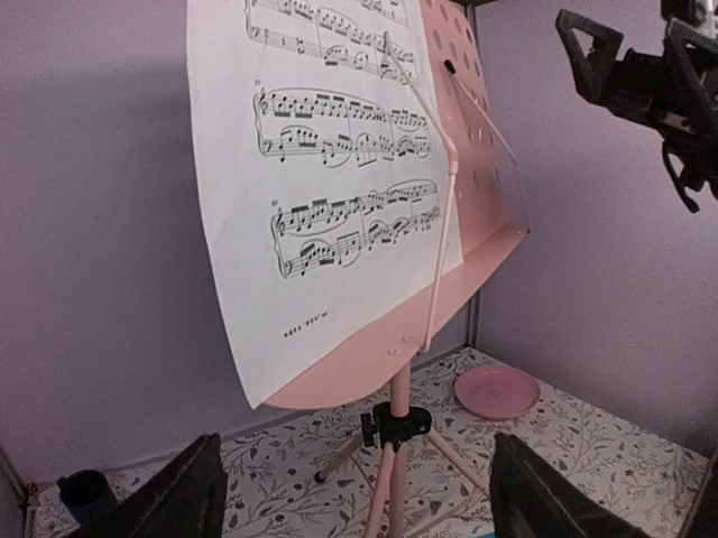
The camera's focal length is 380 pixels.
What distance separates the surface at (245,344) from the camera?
Roughly 12.6 centimetres.
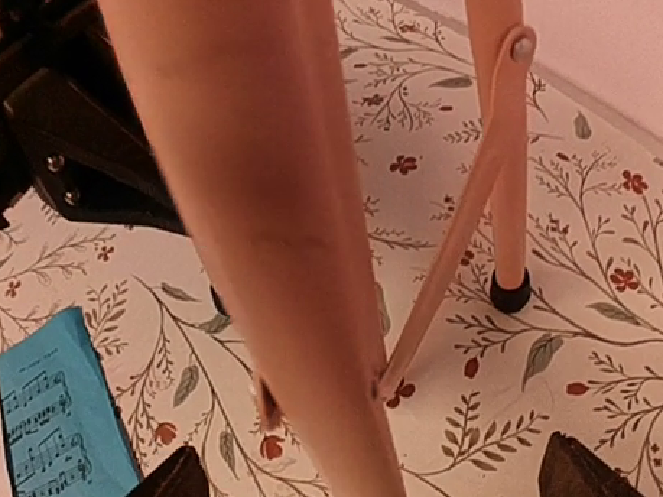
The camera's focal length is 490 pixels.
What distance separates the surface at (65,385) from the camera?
Roughly 23.6 centimetres.
